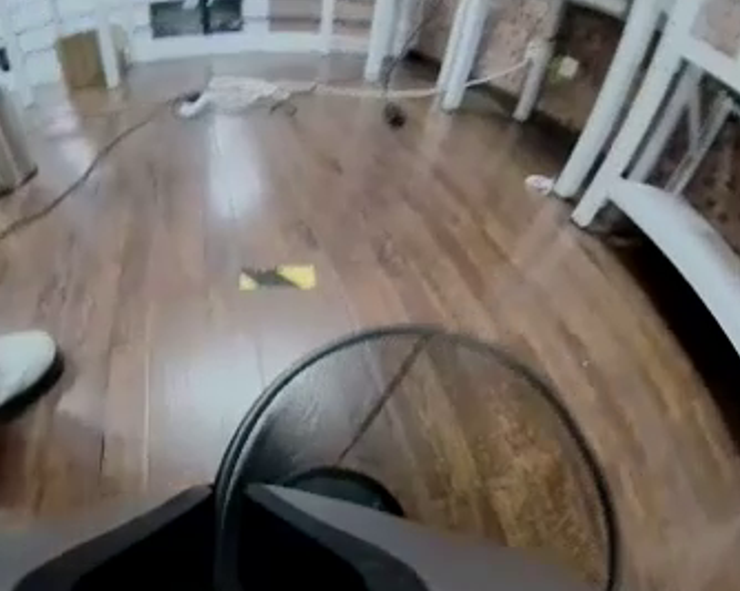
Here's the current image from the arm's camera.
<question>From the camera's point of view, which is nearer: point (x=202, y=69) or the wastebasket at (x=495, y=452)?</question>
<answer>The wastebasket at (x=495, y=452) is closer.</answer>
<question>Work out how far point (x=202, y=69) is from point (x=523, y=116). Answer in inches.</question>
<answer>They're about 66.2 inches apart.</answer>
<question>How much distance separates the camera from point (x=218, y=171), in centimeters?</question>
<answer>74.2 centimeters, roughly.</answer>
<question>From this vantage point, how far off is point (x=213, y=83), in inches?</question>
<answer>About 52.8 inches from the camera.</answer>
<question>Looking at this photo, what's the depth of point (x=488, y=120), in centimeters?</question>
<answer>It's 154.0 centimeters away.</answer>
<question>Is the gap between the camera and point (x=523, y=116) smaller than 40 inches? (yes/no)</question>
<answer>no</answer>
